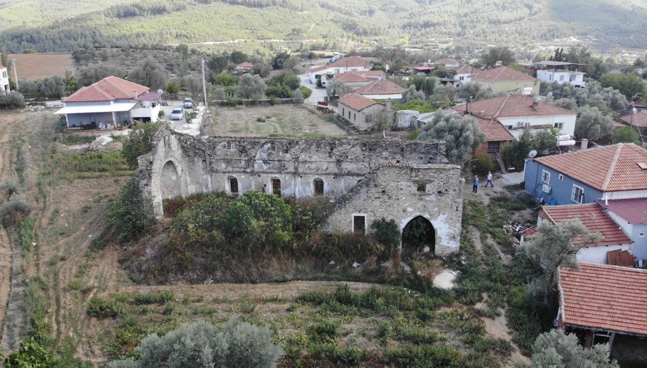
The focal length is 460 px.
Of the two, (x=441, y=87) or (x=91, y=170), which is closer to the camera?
(x=91, y=170)

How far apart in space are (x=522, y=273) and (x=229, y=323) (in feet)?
39.9

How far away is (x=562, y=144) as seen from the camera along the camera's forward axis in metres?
29.7

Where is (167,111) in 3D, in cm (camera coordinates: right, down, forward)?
(-1566, -730, 4638)

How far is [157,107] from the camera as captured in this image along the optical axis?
142ft

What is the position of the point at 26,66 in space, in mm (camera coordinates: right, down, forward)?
(-48323, -19180, 75000)

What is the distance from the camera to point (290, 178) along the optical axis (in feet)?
78.1

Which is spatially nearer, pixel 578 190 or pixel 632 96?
pixel 578 190

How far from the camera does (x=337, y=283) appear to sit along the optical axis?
58.9ft

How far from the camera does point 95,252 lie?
65.1ft

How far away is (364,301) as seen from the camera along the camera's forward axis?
1638 centimetres

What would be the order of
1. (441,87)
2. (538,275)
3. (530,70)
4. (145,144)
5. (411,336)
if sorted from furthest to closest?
(530,70)
(441,87)
(145,144)
(538,275)
(411,336)

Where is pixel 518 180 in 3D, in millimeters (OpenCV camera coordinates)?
(12231, -219, 28828)

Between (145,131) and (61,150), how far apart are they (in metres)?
10.7

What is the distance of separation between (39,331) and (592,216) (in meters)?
21.0

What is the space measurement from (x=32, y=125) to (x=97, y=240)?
82.6 feet

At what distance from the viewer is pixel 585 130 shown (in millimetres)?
37000

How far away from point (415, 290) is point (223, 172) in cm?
1203

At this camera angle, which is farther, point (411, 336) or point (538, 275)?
point (538, 275)

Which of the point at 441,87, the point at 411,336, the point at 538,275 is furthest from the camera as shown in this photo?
the point at 441,87

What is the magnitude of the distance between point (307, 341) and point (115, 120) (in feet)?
105

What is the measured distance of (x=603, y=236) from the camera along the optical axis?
677 inches

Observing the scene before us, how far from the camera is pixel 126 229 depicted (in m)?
20.4
